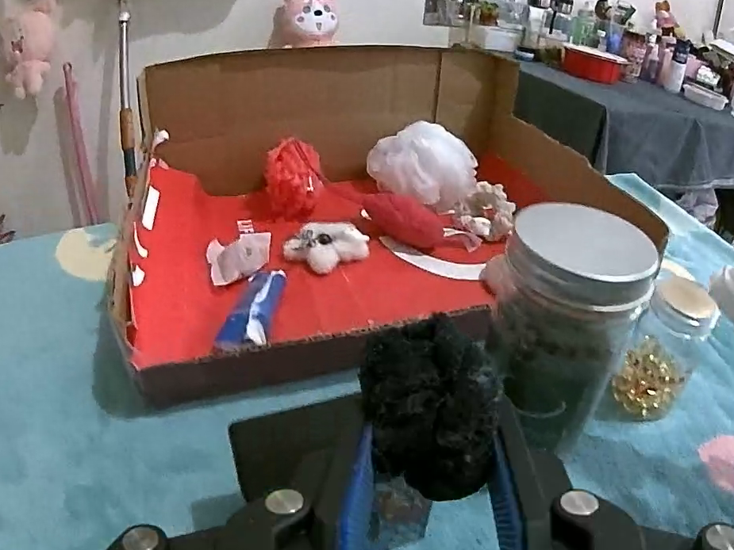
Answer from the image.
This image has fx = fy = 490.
Given the red soft ball at (408, 219) and the black fluffy ball at (428, 411), the farther one from the lens is the red soft ball.
The camera sees the open cardboard box at (301, 103) at a depth of 41.5 cm.
The estimated width of the black fluffy ball at (428, 411) is 2.9 cm.
The longest side of the black fluffy ball at (428, 411) is approximately 4.2 cm.
From the lens, the small white plush at (326, 245) is about 35.0 cm away.
